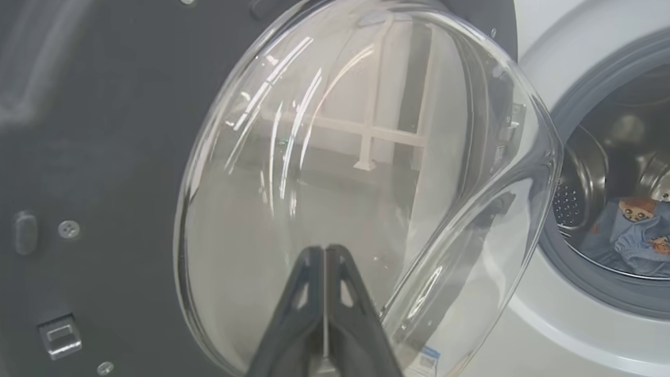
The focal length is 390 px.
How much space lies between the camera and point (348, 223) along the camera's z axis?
0.197m

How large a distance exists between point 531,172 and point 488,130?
0.147 feet

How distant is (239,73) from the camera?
15.8 cm

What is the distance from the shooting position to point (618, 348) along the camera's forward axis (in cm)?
47.9

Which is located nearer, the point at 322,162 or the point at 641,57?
the point at 322,162

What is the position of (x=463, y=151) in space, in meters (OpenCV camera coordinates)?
(0.076, -0.022, 0.228)

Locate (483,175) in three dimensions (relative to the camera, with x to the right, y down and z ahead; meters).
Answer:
(0.092, -0.008, 0.237)

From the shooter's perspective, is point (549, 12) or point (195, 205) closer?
point (195, 205)

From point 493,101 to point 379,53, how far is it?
0.085 meters

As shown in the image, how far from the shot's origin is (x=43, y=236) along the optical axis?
125mm

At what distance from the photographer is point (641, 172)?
0.666 m

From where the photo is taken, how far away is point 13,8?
4.37 inches

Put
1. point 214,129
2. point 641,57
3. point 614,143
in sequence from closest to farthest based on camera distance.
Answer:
1. point 214,129
2. point 641,57
3. point 614,143

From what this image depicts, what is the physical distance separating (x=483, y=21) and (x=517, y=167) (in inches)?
4.85

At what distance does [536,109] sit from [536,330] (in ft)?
1.257

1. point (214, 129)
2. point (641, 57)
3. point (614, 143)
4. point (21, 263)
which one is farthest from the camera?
point (614, 143)

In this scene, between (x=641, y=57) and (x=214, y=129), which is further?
(x=641, y=57)

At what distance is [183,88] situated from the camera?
0.144 m

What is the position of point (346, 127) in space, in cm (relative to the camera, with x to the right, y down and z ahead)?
(0.6, -2.9, 18.2)

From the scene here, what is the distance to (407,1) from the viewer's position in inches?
7.26

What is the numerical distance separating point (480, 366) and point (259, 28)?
570mm

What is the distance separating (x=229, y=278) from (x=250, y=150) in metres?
0.064

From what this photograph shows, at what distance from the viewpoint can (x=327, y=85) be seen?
171 millimetres
